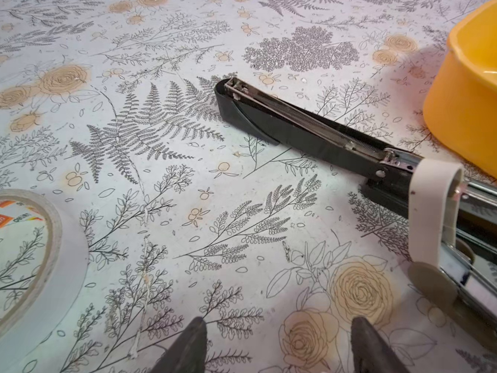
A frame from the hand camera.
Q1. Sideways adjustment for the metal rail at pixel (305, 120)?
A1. 2.0 centimetres to the right.

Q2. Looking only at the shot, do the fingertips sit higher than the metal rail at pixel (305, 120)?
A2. No.

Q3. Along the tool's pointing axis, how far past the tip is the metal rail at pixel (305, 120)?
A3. Estimated 12.6 centimetres.

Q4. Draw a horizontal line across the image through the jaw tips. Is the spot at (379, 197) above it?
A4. Yes.

